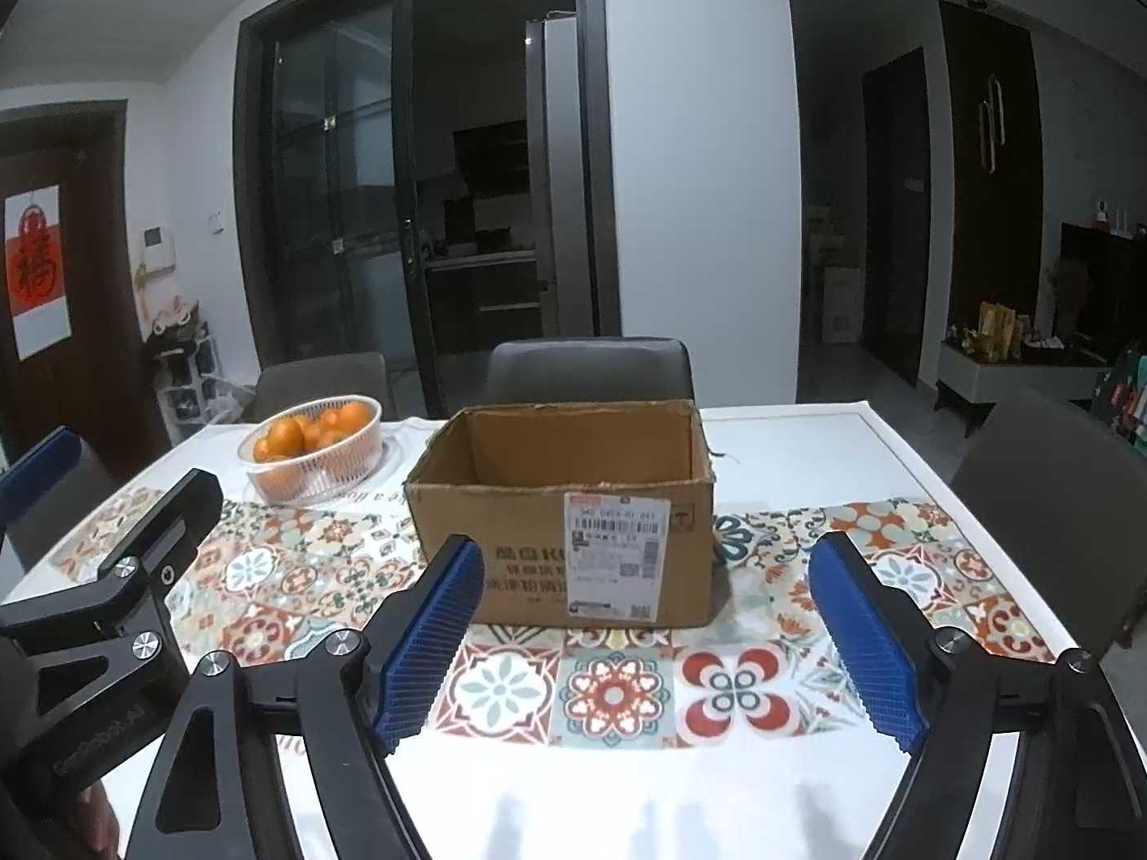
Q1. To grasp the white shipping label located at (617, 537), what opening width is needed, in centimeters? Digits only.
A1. 7.5

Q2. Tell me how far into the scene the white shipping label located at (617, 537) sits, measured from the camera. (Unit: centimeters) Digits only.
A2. 35.4

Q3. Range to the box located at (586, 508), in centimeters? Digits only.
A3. 34.4

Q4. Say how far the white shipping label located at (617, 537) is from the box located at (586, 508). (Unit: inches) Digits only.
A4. 1.3

